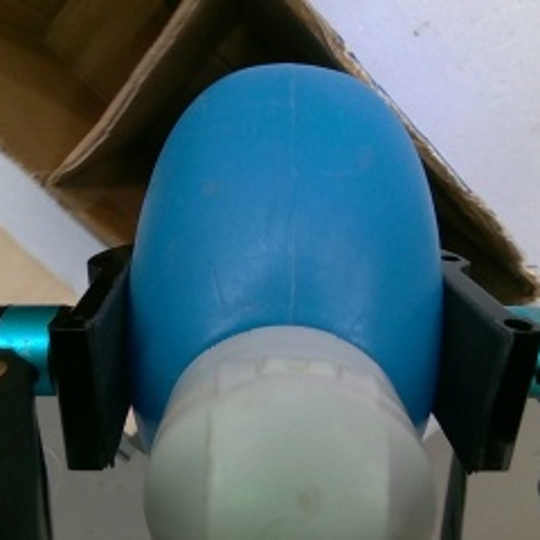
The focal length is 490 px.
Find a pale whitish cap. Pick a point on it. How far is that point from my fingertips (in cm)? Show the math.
Where the fingertips would meet: pixel (271, 302), depth ~ 11.4 cm
Pale whitish cap: pixel (291, 460), depth ~ 5.6 cm
Forward = object depth - fingertip depth = 5.6 - 11.4 = -5.8 cm
Right of the fingertips ~ -0.2 cm
Down from the fingertips ~ 1.4 cm
Straight-line distance = sqrt(forward**2 + right**2 + down**2) = sqrt((-5.8)**2 + (-0.2)**2 + 1.4**2) = 6.0 cm
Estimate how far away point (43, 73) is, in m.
0.255
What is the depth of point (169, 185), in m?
0.091
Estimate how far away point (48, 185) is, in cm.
16.3
